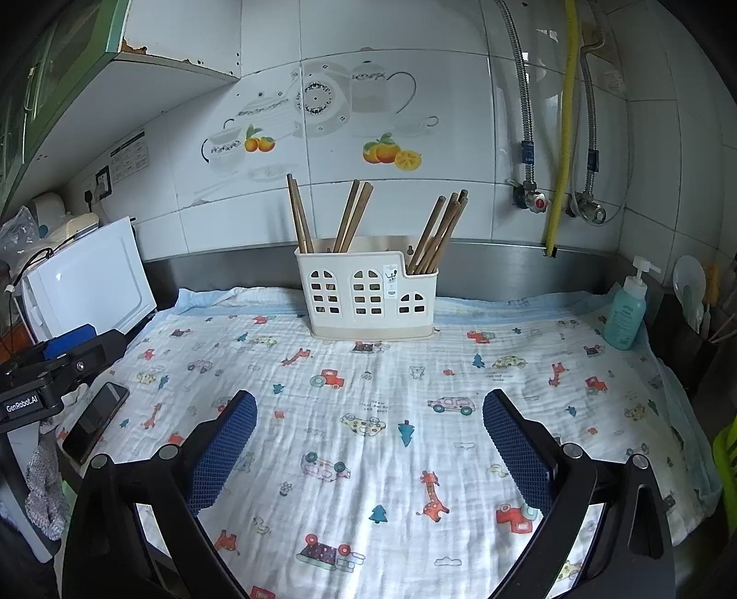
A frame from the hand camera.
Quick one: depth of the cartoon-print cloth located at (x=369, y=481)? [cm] Roughly 23.5 cm.
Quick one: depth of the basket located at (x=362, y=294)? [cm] Roughly 38.7 cm.
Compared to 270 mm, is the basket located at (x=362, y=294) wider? No.
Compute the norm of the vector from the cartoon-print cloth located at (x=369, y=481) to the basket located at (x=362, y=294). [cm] Roughly 24.0 cm.
